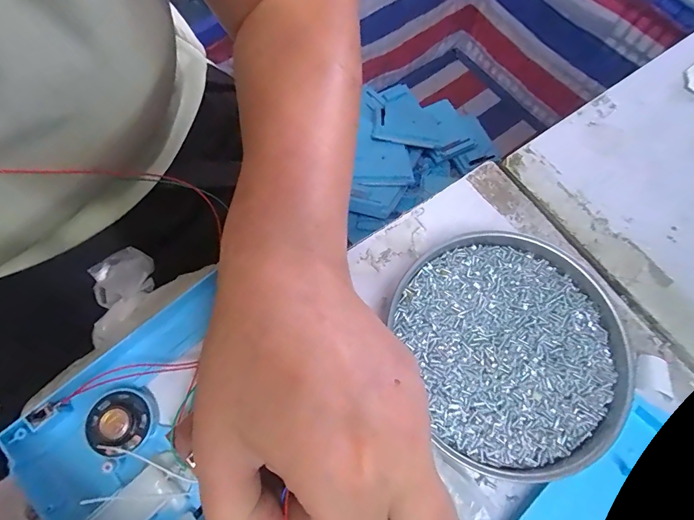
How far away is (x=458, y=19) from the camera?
42.29 inches

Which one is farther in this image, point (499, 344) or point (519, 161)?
point (519, 161)

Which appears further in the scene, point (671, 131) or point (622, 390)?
point (671, 131)

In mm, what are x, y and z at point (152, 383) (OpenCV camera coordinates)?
(-99, 63, 201)

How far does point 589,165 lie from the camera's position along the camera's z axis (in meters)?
0.286

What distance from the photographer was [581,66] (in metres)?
0.901

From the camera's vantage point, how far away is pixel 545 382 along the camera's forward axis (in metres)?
0.233

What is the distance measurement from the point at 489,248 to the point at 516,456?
0.121m

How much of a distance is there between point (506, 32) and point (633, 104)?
34.11 inches

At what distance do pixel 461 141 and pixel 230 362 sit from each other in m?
0.995

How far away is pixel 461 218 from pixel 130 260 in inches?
8.37

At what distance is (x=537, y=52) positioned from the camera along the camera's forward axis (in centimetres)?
97.3

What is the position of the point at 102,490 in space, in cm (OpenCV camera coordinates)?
(-11.3, 10.7, 18.3)

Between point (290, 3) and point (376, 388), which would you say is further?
point (290, 3)

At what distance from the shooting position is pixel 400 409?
0.137 metres

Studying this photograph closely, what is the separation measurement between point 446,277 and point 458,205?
0.206ft

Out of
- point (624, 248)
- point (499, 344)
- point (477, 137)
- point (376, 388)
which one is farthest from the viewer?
point (477, 137)

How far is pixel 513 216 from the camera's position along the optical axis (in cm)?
28.0

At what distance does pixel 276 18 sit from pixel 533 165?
19.8 cm

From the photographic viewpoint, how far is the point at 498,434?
21.8 cm

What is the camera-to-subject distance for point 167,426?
195 mm

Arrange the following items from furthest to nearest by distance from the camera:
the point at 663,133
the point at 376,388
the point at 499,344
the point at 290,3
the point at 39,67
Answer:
1. the point at 663,133
2. the point at 499,344
3. the point at 290,3
4. the point at 39,67
5. the point at 376,388

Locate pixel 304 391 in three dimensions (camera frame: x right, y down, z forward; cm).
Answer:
(-1.4, 4.3, 12.8)
